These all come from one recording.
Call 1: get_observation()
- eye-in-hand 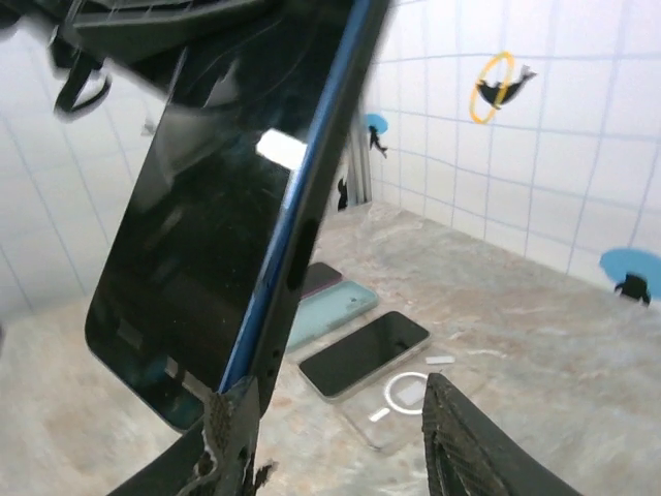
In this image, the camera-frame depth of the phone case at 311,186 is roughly 9.6 centimeters.
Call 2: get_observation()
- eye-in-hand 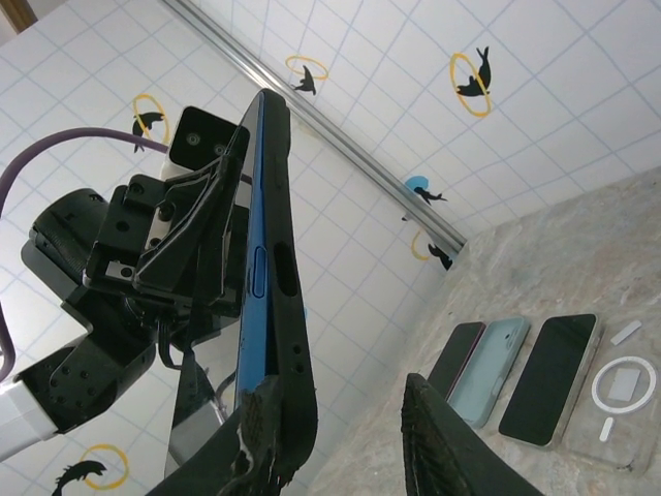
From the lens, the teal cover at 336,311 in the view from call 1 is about 53.7 centimeters away.
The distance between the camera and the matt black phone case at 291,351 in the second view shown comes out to 10.5 centimeters.
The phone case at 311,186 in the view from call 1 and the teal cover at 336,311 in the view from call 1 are 45.2 centimeters apart.
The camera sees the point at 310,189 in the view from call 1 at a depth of 9.6 centimeters.
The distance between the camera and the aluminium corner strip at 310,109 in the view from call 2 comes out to 87.8 centimeters.
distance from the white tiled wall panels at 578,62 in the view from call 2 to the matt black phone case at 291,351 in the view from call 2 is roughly 55.1 centimeters
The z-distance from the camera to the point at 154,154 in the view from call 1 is 13.1 centimeters.
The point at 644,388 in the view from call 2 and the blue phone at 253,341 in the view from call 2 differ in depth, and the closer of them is the blue phone at 253,341 in the view from call 2.
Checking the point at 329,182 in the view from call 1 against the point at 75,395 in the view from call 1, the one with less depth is the point at 329,182 in the view from call 1.
